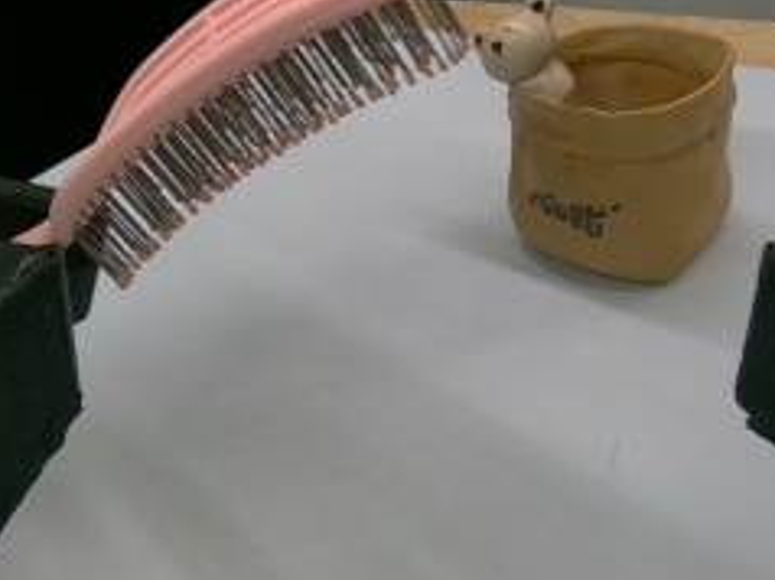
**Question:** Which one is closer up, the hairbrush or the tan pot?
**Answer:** The hairbrush

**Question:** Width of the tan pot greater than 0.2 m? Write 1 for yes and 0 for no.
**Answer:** 0

